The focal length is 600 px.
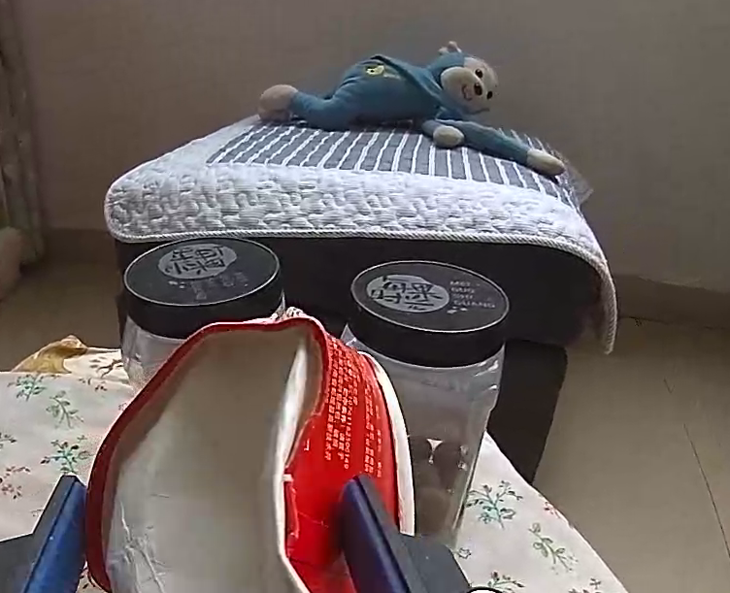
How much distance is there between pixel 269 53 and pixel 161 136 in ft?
0.995

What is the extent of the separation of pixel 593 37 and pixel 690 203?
396mm

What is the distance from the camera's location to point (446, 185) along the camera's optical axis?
63.8cm

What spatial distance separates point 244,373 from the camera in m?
0.105

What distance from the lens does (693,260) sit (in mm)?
1194

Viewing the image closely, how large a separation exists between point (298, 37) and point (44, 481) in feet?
3.207

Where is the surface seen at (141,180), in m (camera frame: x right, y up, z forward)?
(-0.269, 0.147, 0.692)

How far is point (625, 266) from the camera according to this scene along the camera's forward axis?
1.226m

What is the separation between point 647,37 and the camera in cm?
101.5

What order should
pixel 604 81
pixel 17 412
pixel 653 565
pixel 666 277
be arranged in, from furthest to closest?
pixel 666 277 → pixel 604 81 → pixel 653 565 → pixel 17 412

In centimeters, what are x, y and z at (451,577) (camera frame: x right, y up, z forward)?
(1.5, -4.3, 8.6)

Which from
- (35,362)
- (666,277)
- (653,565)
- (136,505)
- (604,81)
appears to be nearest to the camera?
(136,505)

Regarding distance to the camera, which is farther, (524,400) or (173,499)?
(524,400)

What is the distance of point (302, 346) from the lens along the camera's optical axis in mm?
108

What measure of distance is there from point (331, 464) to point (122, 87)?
127.1 cm

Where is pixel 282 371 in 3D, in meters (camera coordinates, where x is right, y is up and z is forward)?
(-0.015, -0.013, 0.105)

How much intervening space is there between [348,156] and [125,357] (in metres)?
0.468

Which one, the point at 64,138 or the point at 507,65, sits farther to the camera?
the point at 64,138

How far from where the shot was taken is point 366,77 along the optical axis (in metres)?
0.874

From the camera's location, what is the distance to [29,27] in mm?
1115

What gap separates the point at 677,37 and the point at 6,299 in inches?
60.94

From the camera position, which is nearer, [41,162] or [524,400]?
[524,400]

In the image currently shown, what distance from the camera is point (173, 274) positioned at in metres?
0.334
